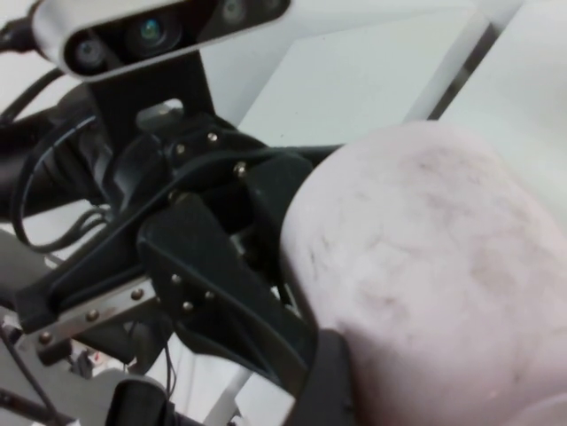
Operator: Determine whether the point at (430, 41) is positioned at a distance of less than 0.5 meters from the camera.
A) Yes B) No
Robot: B)
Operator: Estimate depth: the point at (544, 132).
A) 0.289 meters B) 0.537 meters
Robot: B)
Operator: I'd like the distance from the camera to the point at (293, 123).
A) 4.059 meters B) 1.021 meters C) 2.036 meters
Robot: B)
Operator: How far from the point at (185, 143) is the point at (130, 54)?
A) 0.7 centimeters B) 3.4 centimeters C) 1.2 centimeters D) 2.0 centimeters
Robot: B)
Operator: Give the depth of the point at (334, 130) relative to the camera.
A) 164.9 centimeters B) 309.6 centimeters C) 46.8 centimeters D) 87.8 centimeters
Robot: D)
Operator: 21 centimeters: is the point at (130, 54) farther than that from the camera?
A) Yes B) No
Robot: B)
